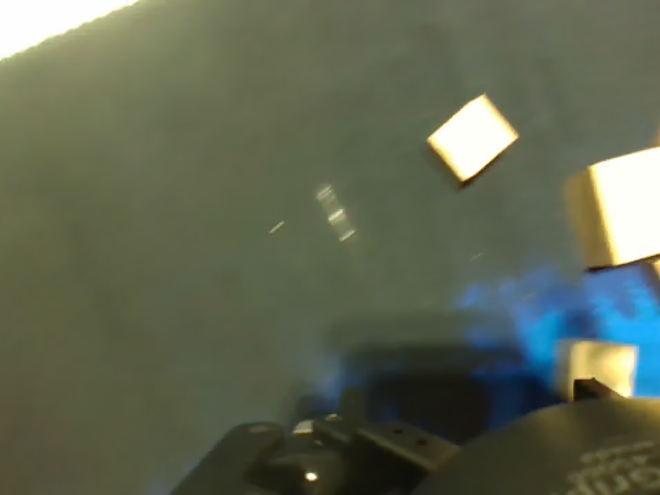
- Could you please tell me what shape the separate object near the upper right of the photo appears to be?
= Roughly square or cube-like
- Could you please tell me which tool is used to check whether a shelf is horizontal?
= A spirit level
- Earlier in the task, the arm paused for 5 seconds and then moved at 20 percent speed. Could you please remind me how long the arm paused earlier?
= 5 seconds
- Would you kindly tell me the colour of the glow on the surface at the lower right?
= The glow there is bright blue.
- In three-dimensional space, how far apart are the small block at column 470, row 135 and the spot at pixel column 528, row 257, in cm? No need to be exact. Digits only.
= 8
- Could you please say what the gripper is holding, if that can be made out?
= Nothing clearly visible
